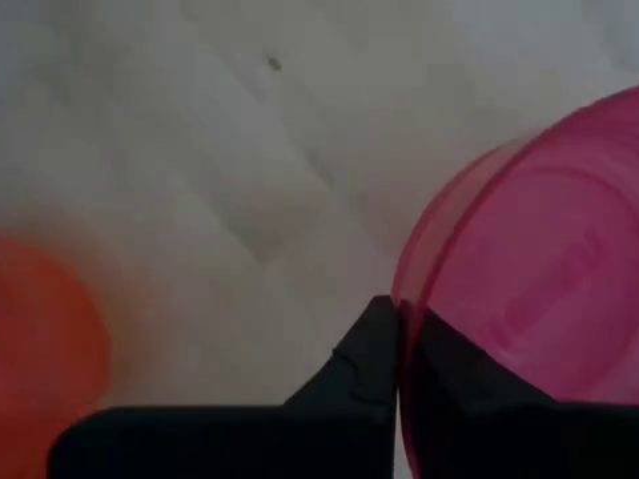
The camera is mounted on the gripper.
the spot at (135, 147) or the magenta bowl @ (561, 253) nearer to camera
Reply in plain English. Checking the spot at (135, 147) against the magenta bowl @ (561, 253), the one with less depth is the magenta bowl @ (561, 253).
whats closer to the camera the spot at (92, 389) or the spot at (557, 309)
Reply in plain English. Out of the spot at (92, 389) and the spot at (557, 309), closest to the camera is the spot at (557, 309).
Estimate how far from the lens the spot at (241, 119) is. Give it in cm. Round it. Reply in plain English. The spot at (241, 119) has a depth from the camera of 18 centimeters.
More than 10 centimeters between the camera and the spot at (336, 262)? Yes.
Find the distance between the spot at (59, 152) and the camera. Give it in cm. Round it. Reply in plain English. The z-distance from the camera to the spot at (59, 152) is 18 centimeters.
For the log: distance between the magenta bowl @ (561, 253) and the spot at (59, 152)? Give it in cm. Round it. Reply in plain English. Between the magenta bowl @ (561, 253) and the spot at (59, 152), the distance is 19 centimeters.
Length of the straight line joining the spot at (336, 262) and the spot at (135, 147)? Give it in cm. Round it. Reply in plain English. The segment joining the spot at (336, 262) and the spot at (135, 147) has a length of 9 centimeters.
